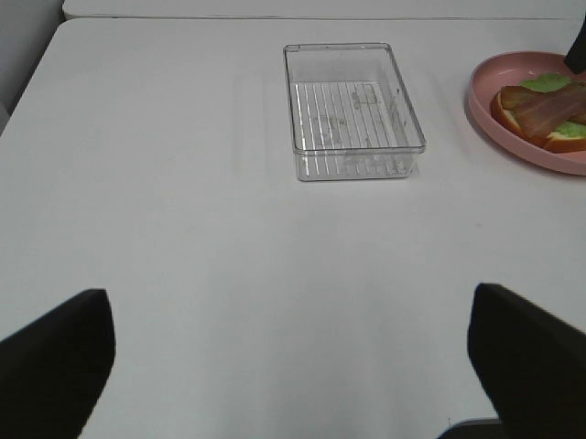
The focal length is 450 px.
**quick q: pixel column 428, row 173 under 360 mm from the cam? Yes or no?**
No.

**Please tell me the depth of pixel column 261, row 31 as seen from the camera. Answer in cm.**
66.6 cm.

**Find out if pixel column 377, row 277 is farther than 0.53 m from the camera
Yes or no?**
No.

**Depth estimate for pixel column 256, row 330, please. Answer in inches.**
14.6 in.

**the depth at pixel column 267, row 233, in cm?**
43.5 cm.

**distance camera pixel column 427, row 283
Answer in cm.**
40.5 cm.

